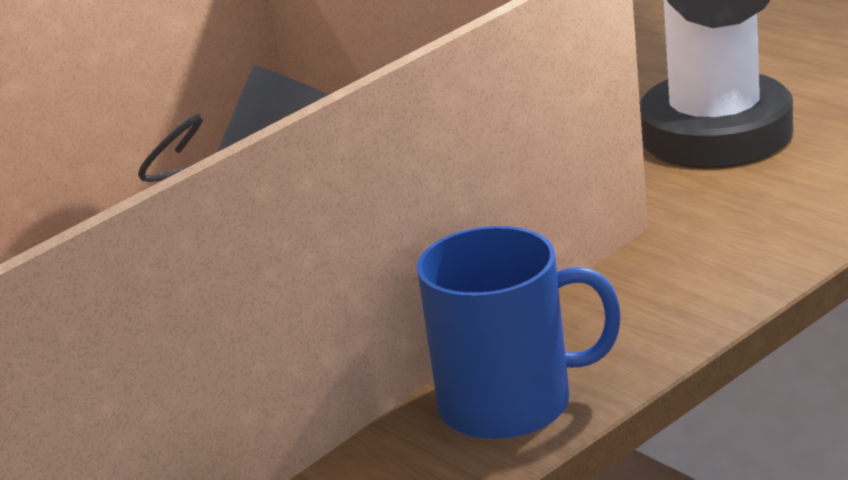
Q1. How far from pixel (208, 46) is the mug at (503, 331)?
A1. 51.1 centimeters

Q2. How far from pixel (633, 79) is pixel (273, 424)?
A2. 37.7 centimeters

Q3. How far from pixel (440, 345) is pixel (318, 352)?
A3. 7.5 centimeters

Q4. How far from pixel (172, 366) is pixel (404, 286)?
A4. 18.5 centimeters

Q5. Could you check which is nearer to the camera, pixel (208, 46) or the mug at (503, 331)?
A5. the mug at (503, 331)

